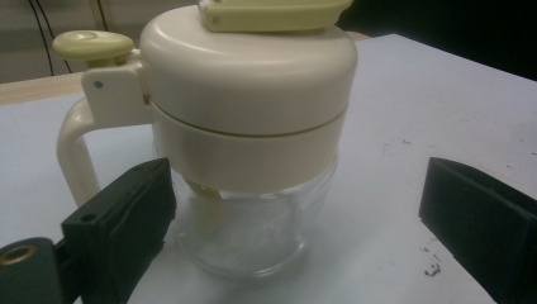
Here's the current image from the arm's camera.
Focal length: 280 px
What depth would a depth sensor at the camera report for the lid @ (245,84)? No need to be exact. Around 8 centimetres
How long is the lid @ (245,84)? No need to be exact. Around 7 centimetres
